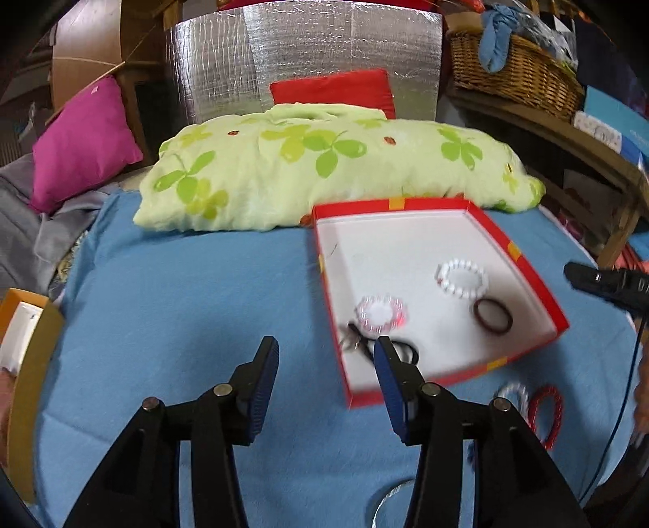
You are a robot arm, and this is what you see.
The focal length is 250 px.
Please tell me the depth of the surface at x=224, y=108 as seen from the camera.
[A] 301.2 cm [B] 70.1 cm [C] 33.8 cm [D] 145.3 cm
[B]
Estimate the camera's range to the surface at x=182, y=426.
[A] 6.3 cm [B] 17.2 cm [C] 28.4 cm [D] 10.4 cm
[A]
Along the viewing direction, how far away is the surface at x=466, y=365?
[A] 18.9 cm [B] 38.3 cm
[A]
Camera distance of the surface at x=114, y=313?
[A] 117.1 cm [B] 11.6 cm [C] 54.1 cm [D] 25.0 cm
[D]
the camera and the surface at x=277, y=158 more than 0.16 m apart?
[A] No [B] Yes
[B]
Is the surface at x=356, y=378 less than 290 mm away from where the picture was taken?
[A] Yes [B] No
[A]
